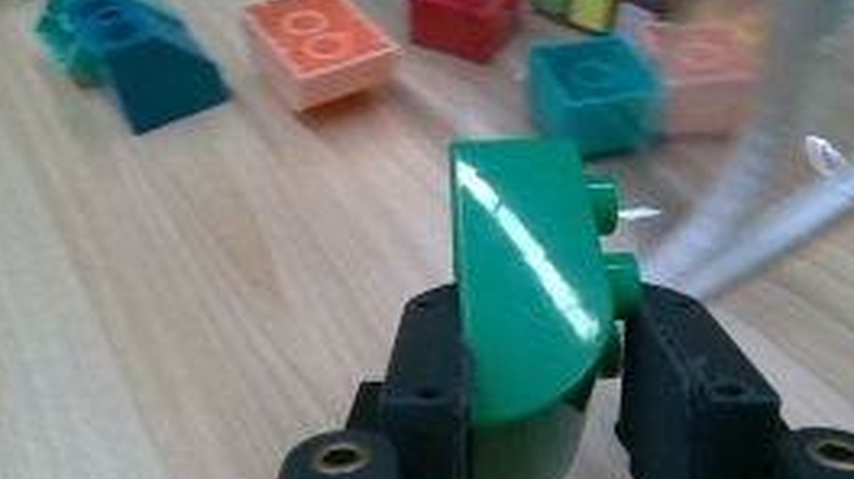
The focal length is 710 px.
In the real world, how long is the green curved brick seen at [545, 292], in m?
0.051 m
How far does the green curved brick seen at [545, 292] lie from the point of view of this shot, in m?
0.092 m
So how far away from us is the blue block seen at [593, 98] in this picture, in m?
0.206 m
